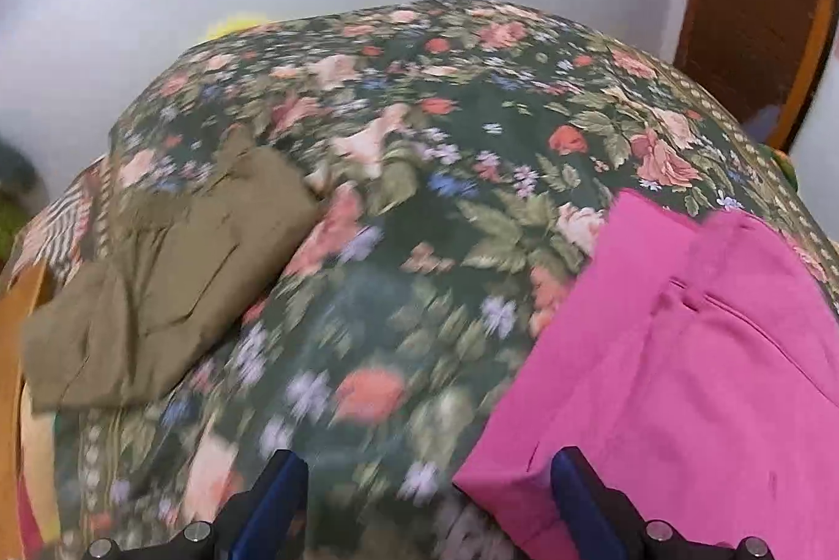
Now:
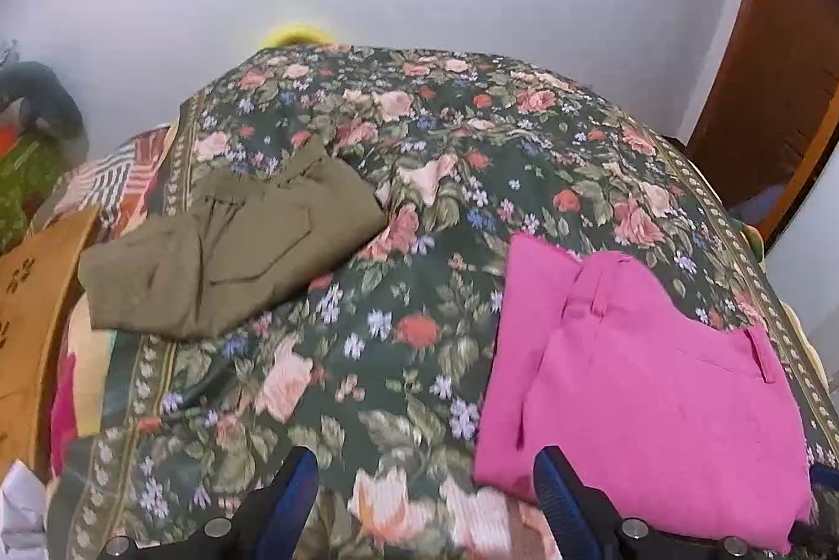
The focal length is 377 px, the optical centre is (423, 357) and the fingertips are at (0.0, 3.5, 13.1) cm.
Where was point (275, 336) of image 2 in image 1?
[214, 392]
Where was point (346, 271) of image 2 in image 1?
[269, 298]
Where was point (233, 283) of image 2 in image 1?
[165, 329]
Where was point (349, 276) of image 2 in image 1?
[274, 305]
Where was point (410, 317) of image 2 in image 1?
[356, 371]
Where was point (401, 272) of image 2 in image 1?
[334, 294]
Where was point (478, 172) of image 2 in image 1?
[439, 120]
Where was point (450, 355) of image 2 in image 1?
[427, 424]
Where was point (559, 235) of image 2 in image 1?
[567, 188]
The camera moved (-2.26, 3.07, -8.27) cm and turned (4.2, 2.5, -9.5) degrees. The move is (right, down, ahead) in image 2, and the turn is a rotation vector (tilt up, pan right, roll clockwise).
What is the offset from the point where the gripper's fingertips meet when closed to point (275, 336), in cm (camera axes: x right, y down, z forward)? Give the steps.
In image 1: (214, 392)
Lens distortion: too large to triangulate
Depth by eye ≈ 28.6 cm
Right of the camera ≈ -12.0 cm
Down from the camera ≈ -1.7 cm
From the fingertips = (right, down, depth) - fingertips = (-12.0, -1.7, 28.6) - (0.0, 3.5, 13.1) = (-12.0, -5.2, 15.5) cm
Between the fingers? no
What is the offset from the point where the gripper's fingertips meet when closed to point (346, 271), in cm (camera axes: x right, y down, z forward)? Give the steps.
In image 1: (269, 298)
Lens distortion: small
With the camera's turn undone = (269, 298) rotated by (-4.2, -2.5, 9.5) degrees = (261, 299)
Shift in x = 261 - 346 = -85 px
Pixels from centre = 261 - 423 = -162 px
Depth = (focal length × move right - pixels from centre × move ahead) / shift = (377 × (-2.26) - (-162) × (-8.27)) / (-85) = (-852.02 - 1339.74) / (-85) = -2191.76 / (-85) = 25.8 cm
Right of the camera ≈ -5.5 cm
Down from the camera ≈ -6.1 cm
From the fingertips = (right, down, depth) - fingertips = (-5.5, -6.1, 25.8) - (0.0, 3.5, 13.1) = (-5.5, -9.6, 12.7) cm
Between the fingers? no
